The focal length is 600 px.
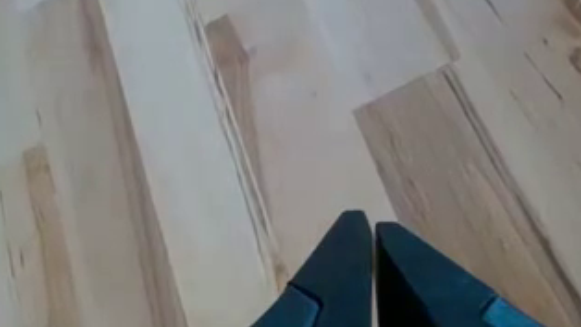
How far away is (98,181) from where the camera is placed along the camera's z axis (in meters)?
0.26

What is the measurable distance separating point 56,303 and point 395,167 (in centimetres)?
15.0

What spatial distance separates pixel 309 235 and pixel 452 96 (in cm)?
7.1

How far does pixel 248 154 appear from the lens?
0.770 feet

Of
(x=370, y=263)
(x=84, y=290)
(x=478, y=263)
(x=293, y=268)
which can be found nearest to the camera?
(x=370, y=263)

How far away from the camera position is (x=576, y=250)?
185 millimetres

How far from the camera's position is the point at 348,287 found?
0.253ft

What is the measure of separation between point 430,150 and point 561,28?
0.06 meters

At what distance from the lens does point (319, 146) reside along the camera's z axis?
0.22 metres

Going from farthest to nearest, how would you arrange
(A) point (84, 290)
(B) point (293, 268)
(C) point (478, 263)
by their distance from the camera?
(A) point (84, 290)
(B) point (293, 268)
(C) point (478, 263)

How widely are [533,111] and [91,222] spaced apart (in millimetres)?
179

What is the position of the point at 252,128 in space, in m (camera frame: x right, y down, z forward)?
(-0.014, -0.014, 0.236)

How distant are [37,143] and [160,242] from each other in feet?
0.27

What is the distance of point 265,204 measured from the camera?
228 millimetres

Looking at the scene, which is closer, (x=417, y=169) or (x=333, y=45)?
(x=417, y=169)

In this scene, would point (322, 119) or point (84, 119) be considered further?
point (84, 119)

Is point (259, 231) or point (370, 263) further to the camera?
point (259, 231)

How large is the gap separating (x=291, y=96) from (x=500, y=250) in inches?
3.75

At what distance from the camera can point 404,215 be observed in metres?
0.21

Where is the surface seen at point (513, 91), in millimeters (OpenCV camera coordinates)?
(77, -25, 202)

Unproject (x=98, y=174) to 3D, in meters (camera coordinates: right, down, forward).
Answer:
(-0.080, 0.004, 0.259)

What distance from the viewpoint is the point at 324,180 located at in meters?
0.22

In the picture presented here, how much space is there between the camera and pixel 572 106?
0.19 meters
